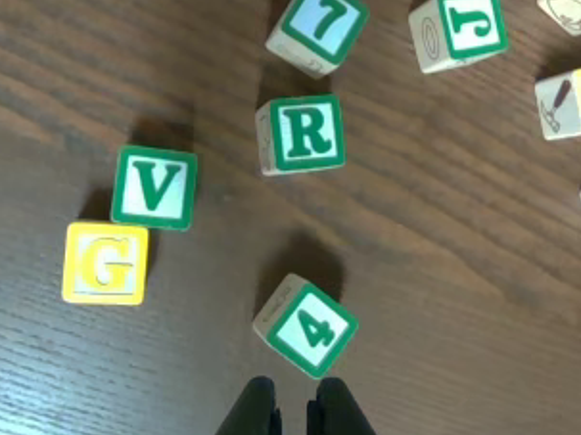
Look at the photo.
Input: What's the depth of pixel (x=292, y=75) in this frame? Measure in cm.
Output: 28.4cm
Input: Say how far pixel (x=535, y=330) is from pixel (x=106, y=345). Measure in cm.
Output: 20.9cm
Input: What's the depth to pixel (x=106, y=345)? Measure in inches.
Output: 10.6in
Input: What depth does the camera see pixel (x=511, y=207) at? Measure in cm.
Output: 31.3cm
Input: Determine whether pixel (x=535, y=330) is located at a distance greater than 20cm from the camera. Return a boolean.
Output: true
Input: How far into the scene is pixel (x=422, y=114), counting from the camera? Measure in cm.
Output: 30.0cm
